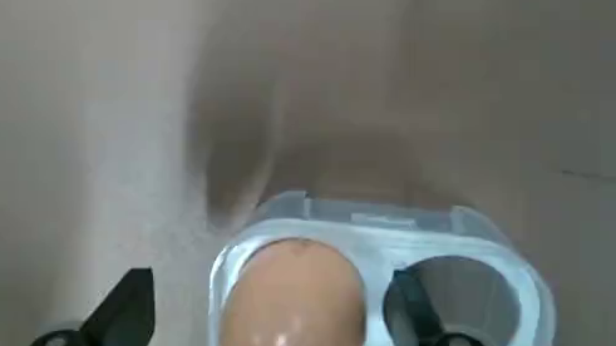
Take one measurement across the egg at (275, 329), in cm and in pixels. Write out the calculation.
True size ≈ 3.9 cm
Opposite edges: (221, 329), (365, 329)
Apparent size = 365 - 221 = 144 px
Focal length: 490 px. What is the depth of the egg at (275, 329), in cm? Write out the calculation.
Depth = focal length × true size / apparent size = 490 × 3.9 / 144 = 13.3 cm
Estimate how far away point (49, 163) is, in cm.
18.8
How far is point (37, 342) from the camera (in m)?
0.10
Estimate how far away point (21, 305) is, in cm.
20.2
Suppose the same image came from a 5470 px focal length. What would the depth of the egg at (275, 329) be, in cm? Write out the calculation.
Depth = focal length × true size / apparent size = 5470 × 3.9 / 144 = 148.1 cm
